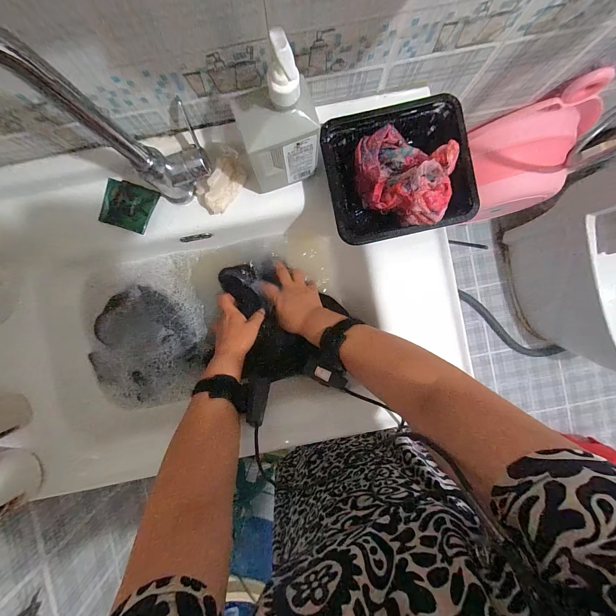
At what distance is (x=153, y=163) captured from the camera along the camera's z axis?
331 mm

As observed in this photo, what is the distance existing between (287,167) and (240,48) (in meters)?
0.123

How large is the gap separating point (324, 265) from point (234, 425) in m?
0.317

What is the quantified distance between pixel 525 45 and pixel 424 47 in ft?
0.491

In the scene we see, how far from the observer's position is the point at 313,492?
0.556 meters

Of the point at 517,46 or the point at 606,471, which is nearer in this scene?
the point at 606,471

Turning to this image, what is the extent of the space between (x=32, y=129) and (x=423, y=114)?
1.686 feet

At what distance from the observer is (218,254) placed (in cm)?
51.3

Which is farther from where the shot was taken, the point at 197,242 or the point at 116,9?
the point at 197,242

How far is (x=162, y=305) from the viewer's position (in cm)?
50.7

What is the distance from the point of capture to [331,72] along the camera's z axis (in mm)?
343

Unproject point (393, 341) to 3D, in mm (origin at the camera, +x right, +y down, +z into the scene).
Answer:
(114, 45, 363)

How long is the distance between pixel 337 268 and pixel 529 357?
118.3 cm

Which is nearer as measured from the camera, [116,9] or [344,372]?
[116,9]

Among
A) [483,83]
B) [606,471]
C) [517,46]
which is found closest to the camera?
[606,471]

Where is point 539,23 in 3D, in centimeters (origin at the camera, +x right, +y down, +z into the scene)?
(28.2, -34.7, 33.3)

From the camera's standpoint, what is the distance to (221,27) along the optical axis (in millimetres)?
265

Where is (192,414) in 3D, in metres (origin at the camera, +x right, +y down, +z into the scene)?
(-0.153, 0.142, 0.362)

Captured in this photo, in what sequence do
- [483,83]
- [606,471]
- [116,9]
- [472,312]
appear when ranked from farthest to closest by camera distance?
[472,312]
[483,83]
[116,9]
[606,471]

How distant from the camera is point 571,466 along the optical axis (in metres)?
0.172

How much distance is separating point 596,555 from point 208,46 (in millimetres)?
483

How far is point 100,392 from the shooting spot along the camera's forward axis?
1.674 feet

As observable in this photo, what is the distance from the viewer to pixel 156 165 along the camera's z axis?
0.336 meters
